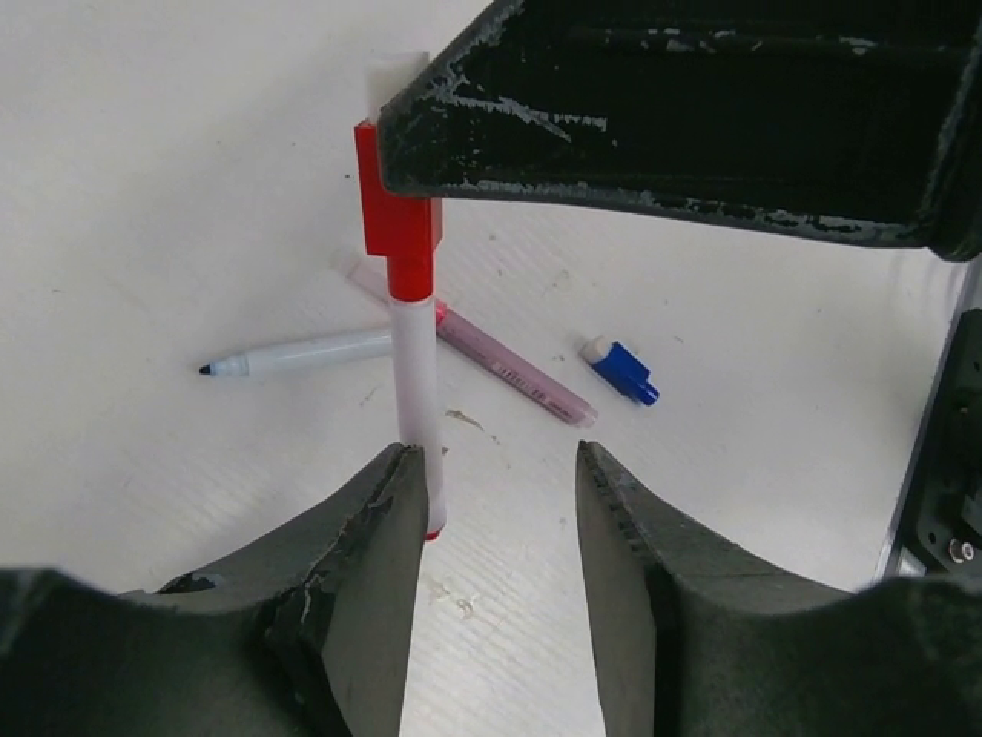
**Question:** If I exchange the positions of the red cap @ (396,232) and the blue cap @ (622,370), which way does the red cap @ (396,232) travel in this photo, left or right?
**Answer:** right

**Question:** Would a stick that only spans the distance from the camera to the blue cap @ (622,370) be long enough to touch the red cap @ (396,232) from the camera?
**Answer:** yes

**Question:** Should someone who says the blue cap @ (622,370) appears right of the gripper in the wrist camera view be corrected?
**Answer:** no

